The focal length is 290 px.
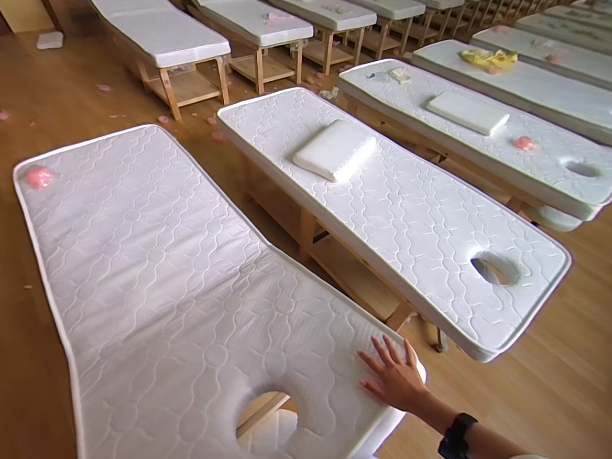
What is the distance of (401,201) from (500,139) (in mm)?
1186

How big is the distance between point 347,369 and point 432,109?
6.506ft

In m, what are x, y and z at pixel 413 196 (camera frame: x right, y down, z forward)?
(0.541, -0.167, 1.469)

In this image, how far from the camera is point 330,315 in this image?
82.9 centimetres

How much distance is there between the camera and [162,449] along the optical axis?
24.15 inches

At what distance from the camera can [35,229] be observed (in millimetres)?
1147

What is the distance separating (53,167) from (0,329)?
841 millimetres

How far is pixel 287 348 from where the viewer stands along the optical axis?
761 mm

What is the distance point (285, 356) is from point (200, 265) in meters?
0.51

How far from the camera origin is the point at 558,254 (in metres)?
1.35

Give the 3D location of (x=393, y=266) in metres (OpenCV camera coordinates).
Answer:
(0.343, 0.148, 1.150)

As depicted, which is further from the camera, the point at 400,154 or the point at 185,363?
the point at 400,154

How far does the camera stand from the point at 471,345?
1.02 m

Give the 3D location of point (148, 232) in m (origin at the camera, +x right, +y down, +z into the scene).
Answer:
(-0.630, 0.012, 1.169)

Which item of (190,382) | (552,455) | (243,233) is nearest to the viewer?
(190,382)

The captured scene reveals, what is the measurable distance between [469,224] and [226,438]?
133.1 cm

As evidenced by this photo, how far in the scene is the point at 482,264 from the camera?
1504 millimetres

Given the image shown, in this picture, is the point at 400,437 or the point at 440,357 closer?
the point at 400,437

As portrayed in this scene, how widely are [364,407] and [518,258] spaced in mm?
1109

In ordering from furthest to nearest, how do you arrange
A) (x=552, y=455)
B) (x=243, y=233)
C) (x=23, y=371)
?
(x=552, y=455) > (x=23, y=371) > (x=243, y=233)

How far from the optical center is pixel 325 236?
68.98 inches

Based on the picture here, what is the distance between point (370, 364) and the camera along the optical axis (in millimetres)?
645

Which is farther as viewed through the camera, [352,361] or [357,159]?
[357,159]
